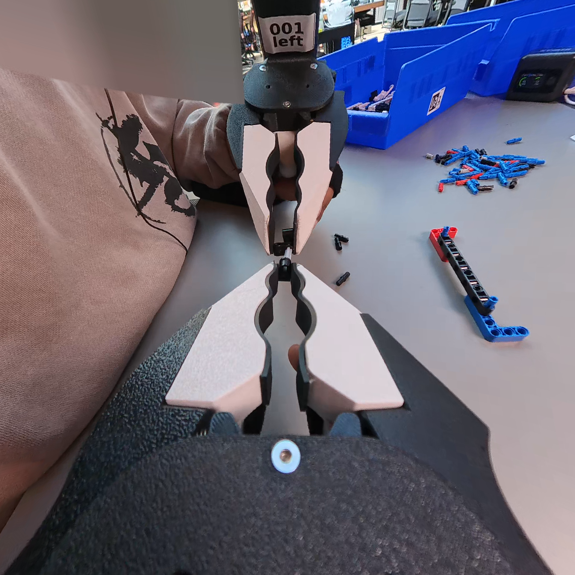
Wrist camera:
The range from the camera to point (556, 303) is eighteen centimetres.
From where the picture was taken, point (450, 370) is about sixteen centimetres away.
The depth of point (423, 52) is forty-eight centimetres.
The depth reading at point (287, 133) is twenty centimetres.
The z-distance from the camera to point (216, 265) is twenty-seven centimetres.
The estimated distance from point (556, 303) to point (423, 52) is fifty-seven centimetres.
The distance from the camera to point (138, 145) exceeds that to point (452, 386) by eleven centimetres.
